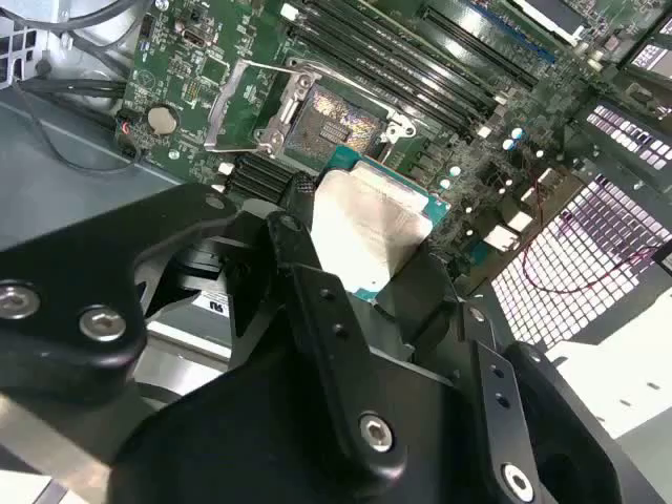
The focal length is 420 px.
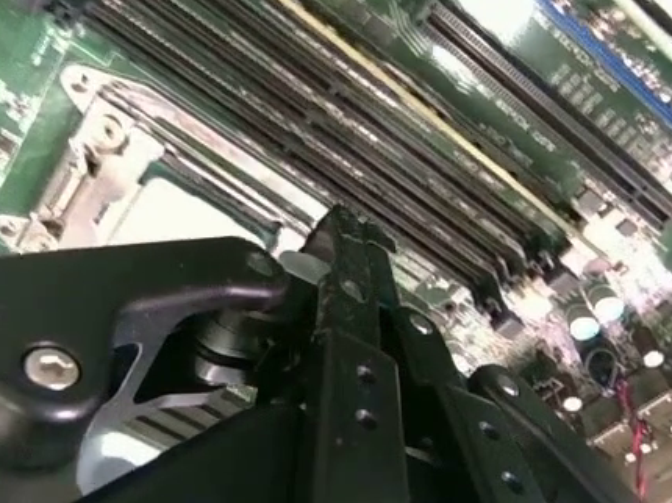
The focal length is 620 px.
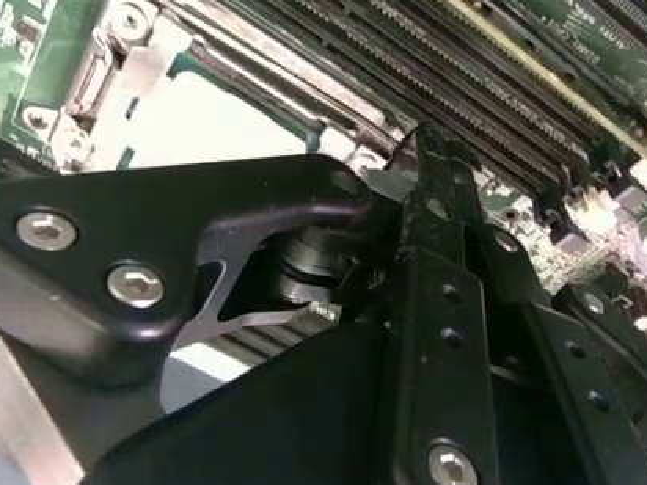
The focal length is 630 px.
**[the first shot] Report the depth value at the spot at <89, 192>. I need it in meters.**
0.271 m

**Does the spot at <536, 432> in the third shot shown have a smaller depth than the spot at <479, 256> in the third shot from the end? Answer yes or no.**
yes

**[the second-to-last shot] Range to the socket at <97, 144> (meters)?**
0.165 m

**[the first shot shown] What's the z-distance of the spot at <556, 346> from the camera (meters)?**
0.236 m

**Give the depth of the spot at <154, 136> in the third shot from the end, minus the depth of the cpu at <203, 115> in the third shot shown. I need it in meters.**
0.144 m

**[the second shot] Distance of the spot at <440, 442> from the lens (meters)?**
0.092 m

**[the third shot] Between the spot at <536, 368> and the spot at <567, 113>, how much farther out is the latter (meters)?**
0.060 m

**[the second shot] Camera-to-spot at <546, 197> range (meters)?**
0.173 m

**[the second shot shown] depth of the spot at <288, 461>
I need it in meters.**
0.076 m

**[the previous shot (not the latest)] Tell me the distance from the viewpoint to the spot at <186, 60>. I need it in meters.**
0.156 m

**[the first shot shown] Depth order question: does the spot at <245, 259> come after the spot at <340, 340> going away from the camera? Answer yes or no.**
yes

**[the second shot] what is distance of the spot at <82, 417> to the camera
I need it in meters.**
0.066 m

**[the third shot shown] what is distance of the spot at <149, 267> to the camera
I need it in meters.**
0.076 m

